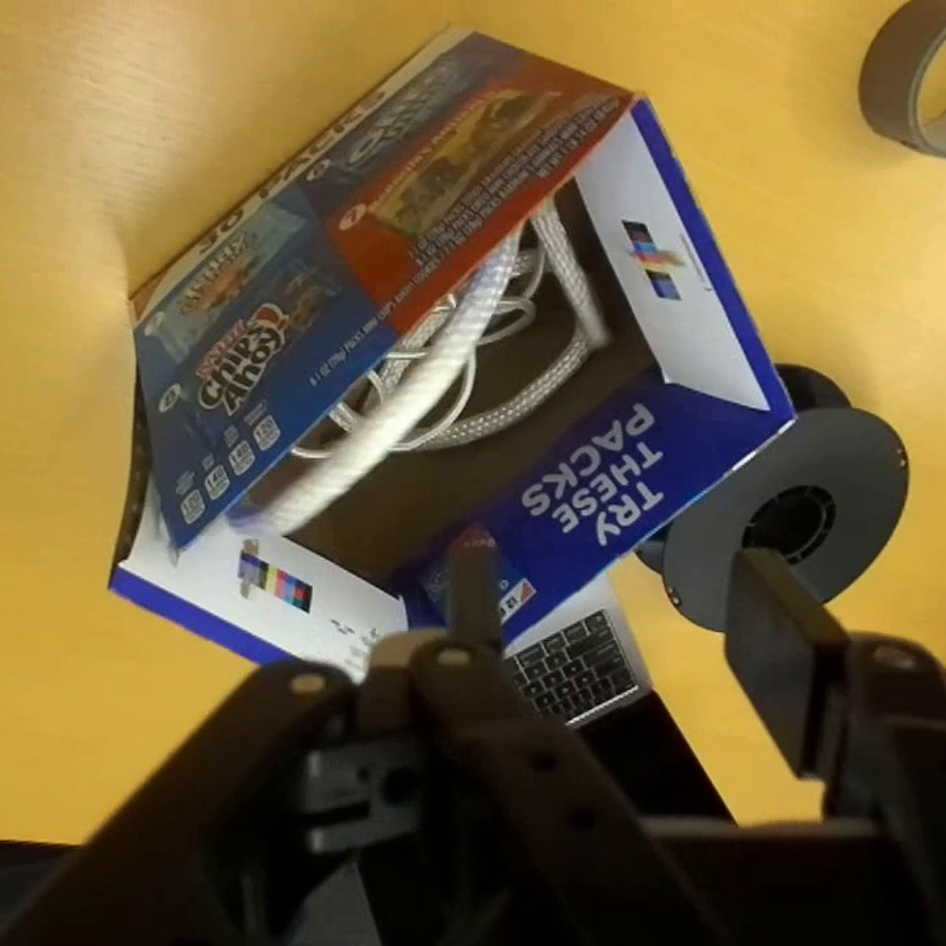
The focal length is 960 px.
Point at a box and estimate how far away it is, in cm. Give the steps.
Location: (488, 133)
Edge pixels: (143, 606), (682, 177)
Span in the image = √((682 − 143)² + (606 − 177)²) = 689 px
Real span ≈ 26.0 cm
Depth = focal length × real span / span in the image = 960 × 26.0 / 689 = 36.2 cm
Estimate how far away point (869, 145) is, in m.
0.619
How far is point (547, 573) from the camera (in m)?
0.448
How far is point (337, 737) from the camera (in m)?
0.112
